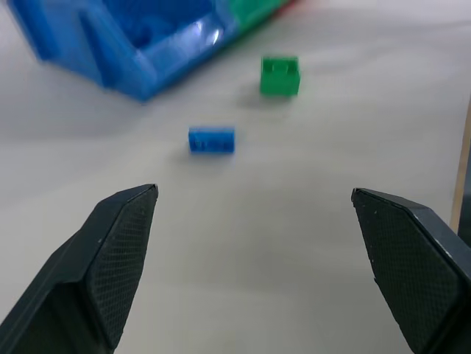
Measure longest side of the blue block. Give it in millimetres. Leave out the unit. Answer: 32
Let's figure out how wide the blue block is. Give it in millimetres. Leave out the unit. Answer: 18
